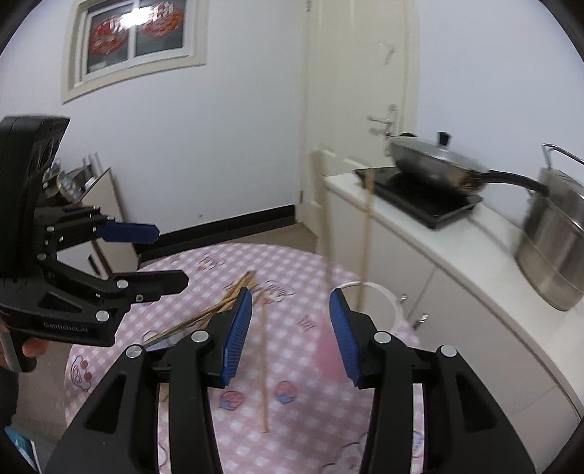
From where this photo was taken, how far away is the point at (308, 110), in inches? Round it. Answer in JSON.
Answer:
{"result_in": 56}
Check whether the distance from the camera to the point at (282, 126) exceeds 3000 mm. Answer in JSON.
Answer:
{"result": false}
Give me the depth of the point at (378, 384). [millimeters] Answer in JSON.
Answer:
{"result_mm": 58}
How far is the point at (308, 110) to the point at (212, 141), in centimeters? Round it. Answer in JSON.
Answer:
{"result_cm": 70}
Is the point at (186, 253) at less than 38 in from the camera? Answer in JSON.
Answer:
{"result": true}
